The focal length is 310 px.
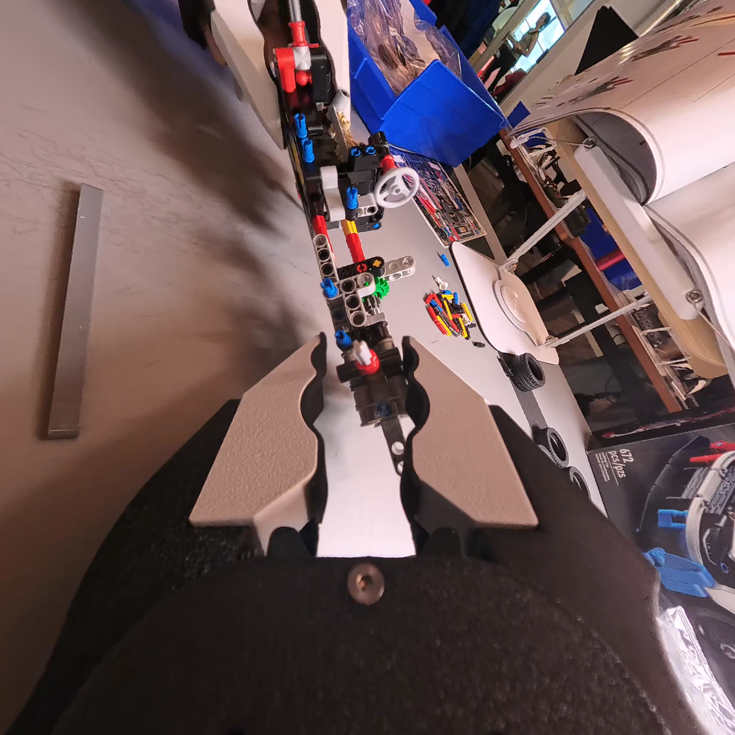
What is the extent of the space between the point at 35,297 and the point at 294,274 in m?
0.127

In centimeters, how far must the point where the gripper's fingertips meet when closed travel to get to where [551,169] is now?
242.9

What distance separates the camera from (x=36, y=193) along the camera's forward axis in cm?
13.5

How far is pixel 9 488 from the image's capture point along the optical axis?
0.319ft

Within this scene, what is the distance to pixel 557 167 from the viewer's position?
1907 millimetres

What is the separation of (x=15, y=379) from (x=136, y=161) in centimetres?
13.6

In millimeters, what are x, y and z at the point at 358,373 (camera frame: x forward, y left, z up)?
(134, 4, -3)

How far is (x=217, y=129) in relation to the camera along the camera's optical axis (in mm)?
224

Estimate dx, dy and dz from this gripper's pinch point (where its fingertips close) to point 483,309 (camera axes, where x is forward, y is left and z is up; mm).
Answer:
(231, -144, 57)

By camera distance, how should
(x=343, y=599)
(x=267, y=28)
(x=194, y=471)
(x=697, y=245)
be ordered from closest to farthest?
1. (x=343, y=599)
2. (x=194, y=471)
3. (x=267, y=28)
4. (x=697, y=245)

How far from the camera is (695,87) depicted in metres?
0.254

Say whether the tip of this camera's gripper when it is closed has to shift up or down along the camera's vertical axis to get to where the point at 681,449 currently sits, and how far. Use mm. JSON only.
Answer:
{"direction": "down", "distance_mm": 105}

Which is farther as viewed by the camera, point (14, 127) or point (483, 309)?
point (483, 309)

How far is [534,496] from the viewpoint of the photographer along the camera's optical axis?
0.067 meters

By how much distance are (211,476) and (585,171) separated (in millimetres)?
453

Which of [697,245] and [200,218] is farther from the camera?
[697,245]

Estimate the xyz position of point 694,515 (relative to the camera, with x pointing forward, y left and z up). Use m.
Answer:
(0.312, -0.331, -0.150)

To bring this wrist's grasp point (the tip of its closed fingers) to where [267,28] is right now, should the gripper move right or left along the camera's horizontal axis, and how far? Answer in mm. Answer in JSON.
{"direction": "left", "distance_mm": 69}

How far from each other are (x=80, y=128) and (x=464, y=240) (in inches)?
16.44

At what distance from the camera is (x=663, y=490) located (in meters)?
0.338

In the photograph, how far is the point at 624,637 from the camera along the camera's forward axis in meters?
0.047

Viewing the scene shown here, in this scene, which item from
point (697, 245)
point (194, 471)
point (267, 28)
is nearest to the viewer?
point (194, 471)

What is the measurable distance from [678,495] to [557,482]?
401mm

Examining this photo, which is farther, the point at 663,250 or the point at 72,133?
the point at 663,250

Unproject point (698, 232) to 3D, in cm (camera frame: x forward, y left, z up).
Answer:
(27.0, -29.0, 11.8)

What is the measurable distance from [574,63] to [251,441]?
5634 mm

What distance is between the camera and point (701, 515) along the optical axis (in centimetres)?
30.9
